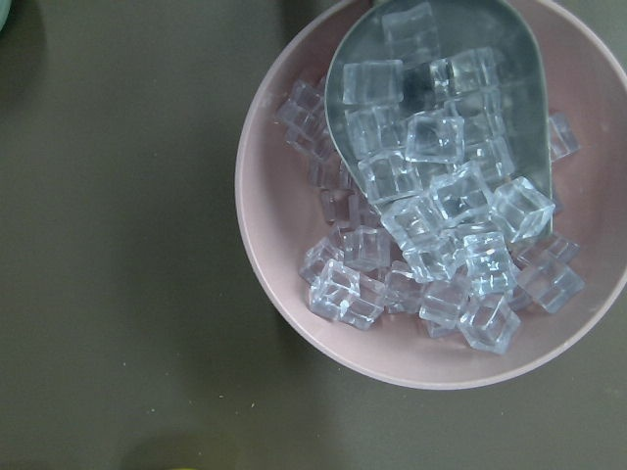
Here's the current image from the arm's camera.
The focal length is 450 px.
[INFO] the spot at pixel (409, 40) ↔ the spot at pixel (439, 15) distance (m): 0.017
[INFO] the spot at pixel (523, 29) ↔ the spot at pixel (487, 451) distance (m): 0.281
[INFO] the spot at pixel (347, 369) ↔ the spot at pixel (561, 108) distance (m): 0.217
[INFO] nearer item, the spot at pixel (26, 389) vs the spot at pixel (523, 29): spot at pixel (523, 29)
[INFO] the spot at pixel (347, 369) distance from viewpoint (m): 0.326
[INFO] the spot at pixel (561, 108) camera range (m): 0.255
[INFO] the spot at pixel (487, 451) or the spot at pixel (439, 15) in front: spot at pixel (439, 15)
